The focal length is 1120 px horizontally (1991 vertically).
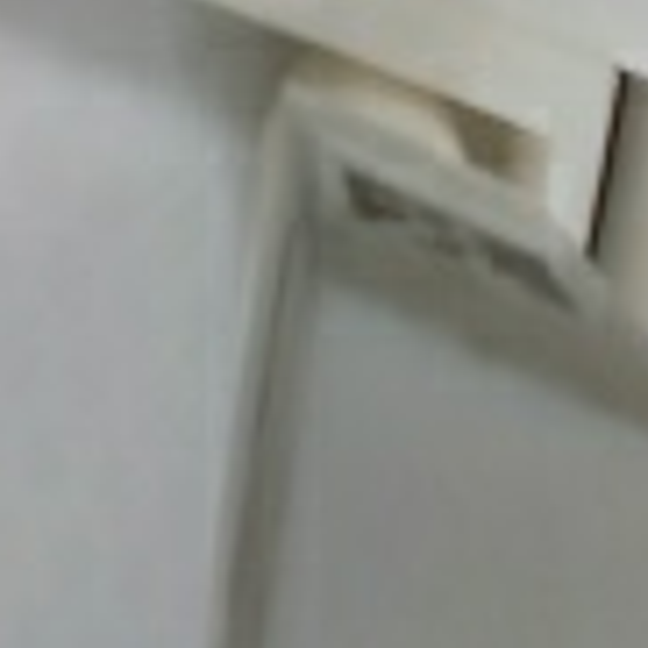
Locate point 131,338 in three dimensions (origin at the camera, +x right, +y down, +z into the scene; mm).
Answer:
(-29, 1, 173)

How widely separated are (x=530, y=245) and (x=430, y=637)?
4.0 centimetres

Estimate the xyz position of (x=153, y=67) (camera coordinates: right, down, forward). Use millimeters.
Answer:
(-25, -21, 165)

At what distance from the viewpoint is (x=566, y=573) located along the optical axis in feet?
0.220

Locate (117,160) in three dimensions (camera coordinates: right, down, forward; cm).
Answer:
(-3.0, -1.4, 16.8)

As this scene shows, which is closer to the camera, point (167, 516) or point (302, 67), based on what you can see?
point (302, 67)

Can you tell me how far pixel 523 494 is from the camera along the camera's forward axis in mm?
66

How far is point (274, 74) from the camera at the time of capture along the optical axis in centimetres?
16.5

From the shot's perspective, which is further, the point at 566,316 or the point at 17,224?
the point at 17,224

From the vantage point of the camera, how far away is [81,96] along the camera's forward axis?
0.166m

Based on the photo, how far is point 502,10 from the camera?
0.447 ft

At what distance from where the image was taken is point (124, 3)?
0.535 ft

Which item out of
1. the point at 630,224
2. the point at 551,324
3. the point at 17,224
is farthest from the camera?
the point at 17,224

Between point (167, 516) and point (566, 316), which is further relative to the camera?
point (167, 516)

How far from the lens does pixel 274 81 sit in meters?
0.165

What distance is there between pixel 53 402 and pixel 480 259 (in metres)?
0.103

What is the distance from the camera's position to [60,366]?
0.174 metres

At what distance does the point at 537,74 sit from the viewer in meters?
0.138

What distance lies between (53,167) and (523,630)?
116 millimetres

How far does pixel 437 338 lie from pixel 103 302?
0.373ft

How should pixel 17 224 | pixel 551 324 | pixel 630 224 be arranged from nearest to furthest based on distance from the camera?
1. pixel 551 324
2. pixel 630 224
3. pixel 17 224
